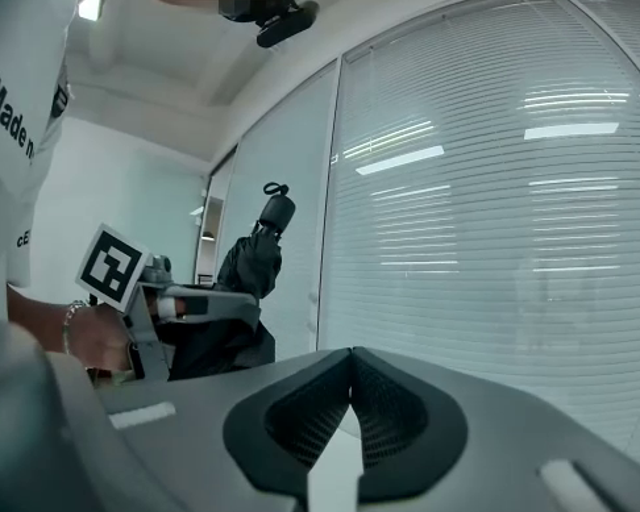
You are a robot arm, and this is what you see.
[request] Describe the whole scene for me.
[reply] A gripper with black, textured jaws is in the foreground of an indoor space with glass panels and white blinds. On the left, a hand wearing a bracelet is near a grey device with a square black-and-white marker on it. A folded black item that looks like an umbrella is held upright beside it.
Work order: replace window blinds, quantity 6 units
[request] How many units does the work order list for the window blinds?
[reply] The work order lists 6 units.
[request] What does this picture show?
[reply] It shows a view over a gripper's black jaws, with a hand at a second grey device on the left, a dark folded item, and large glass panels with blinds behind.
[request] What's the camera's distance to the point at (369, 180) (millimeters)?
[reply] 680 mm
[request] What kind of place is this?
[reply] An indoor, office-like room
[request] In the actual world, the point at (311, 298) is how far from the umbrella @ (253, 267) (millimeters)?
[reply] 604 mm
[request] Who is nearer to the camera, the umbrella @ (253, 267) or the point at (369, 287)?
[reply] the umbrella @ (253, 267)
